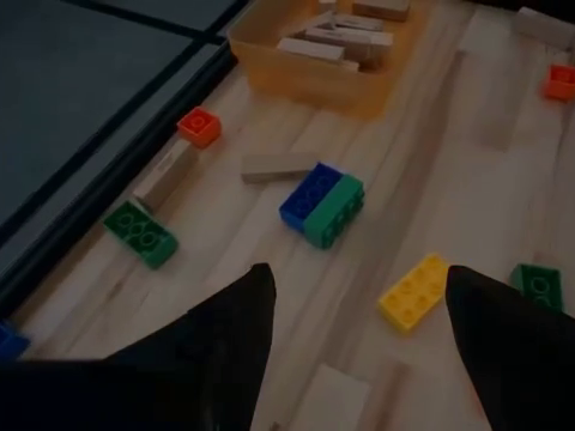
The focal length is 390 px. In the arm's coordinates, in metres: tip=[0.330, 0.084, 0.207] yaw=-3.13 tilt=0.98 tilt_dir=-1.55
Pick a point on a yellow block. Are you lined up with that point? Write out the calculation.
Yellow block: pixel (416, 291)
Going straight down, the gripper lands at: (351, 416)
Gap right in the picture ≈ 0.053 m
Gap up in the picture ≈ 0.084 m
Picture right, in the arm's axes = (cos(yaw), sin(yaw)) = (cos(-3.13), sin(-3.13)) = (-1.000, -0.012)
Picture up, in the arm's axes = (-sin(yaw), cos(yaw)) = (0.012, -1.000)
Move = gap right · picture right + gap up · picture up = 0.053 · (-1.000, -0.012) + 0.084 · (0.012, -1.000) = (-0.052, -0.085) m
Goal = tip + move = (0.330, 0.084) + (-0.052, -0.085) = (0.278, -0.001) m
Length of the move = √((-0.052)² + (-0.085)²) = 0.100 m
Lined up (within 0.02 m)? 0.100 ≥ 0.02, so no
